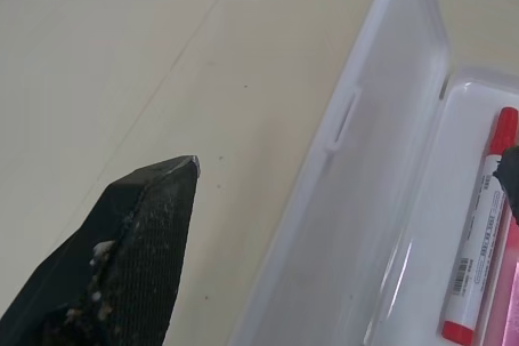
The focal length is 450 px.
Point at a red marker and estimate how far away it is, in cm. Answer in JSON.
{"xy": [467, 289], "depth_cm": 20.9}
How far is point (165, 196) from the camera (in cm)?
8.2
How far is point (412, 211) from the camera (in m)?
0.239
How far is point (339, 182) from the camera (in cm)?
17.8
